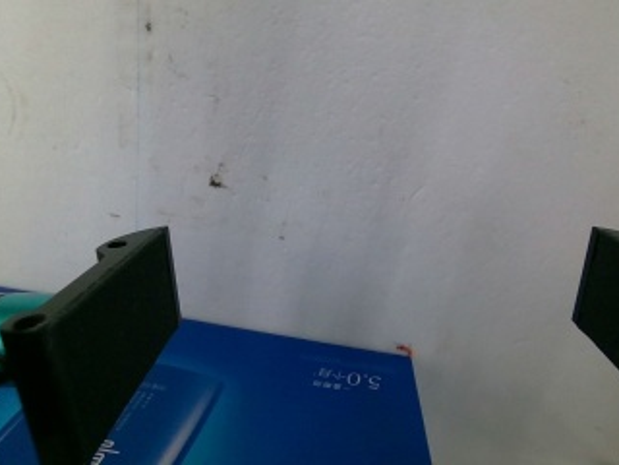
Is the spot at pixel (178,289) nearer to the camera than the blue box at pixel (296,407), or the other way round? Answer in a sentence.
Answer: Between the blue box at pixel (296,407) and the spot at pixel (178,289), the lens is nearest to the blue box at pixel (296,407).
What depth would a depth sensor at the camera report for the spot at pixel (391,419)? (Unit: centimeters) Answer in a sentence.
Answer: In camera coordinates, the spot at pixel (391,419) has a depth of 18 cm.
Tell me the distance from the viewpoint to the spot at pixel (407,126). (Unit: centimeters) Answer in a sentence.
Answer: The distance between the camera and the spot at pixel (407,126) comes out to 20 cm.
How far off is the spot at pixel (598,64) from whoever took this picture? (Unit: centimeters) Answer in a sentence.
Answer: The estimated depth of the spot at pixel (598,64) from the camera is 18 cm.
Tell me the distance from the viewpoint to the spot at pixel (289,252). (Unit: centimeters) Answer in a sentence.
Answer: The spot at pixel (289,252) lies at roughly 22 cm from the camera.
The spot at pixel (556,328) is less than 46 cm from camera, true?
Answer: yes
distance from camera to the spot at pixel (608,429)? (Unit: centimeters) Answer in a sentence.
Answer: The depth at the spot at pixel (608,429) is 23 cm.
